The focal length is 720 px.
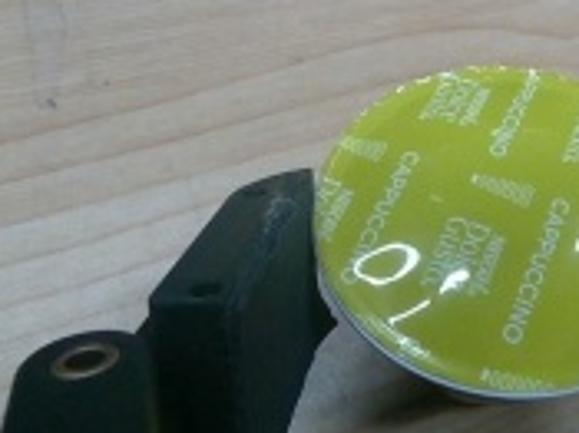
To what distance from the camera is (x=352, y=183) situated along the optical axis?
0.321ft

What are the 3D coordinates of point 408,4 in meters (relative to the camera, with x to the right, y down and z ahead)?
(0.030, -0.052, 0.175)

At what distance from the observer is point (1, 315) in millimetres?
144

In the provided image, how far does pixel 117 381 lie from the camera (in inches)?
2.75

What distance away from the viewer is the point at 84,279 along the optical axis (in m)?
0.14

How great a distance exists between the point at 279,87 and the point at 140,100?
3.0 centimetres

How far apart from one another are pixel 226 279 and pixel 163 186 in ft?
0.27

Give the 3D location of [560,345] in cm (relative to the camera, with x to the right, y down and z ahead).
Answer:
(3.2, 1.5, 8.1)

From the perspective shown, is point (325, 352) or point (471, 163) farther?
point (325, 352)

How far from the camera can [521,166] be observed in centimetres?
9.2

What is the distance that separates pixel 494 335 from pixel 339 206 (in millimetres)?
27

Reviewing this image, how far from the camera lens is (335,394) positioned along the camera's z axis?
0.13 m

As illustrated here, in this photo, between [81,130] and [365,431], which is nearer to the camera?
[365,431]

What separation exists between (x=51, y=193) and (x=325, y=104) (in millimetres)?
59

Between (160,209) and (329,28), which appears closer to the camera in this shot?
(160,209)

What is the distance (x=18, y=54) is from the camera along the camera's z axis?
0.18 metres

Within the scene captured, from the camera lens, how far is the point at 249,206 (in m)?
0.09
